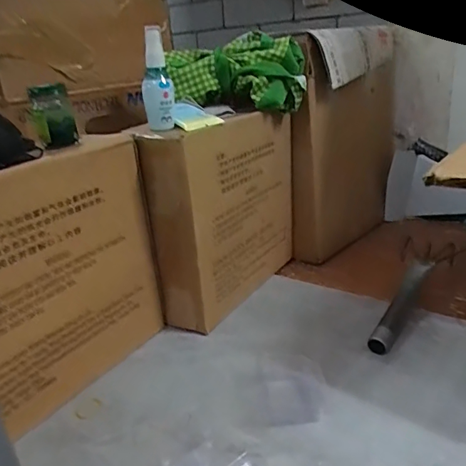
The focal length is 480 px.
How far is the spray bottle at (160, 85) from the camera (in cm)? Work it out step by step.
Edges: (158, 26), (158, 131)
Real span ≈ 12.9 cm
Apparent span = 131 − 26 = 105 px
Distance from the camera = focal length × real span ÷ apparent span = 480 × 12.9 ÷ 105 = 59.0 cm
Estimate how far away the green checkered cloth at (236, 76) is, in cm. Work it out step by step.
Edges: (166, 63), (304, 73)
Real span ≈ 20.6 cm
Apparent span = √((304 − 166)² + (73 − 63)²) = 138 px
Distance from the camera = focal length × real span ÷ apparent span = 480 × 20.6 ÷ 138 = 71.7 cm
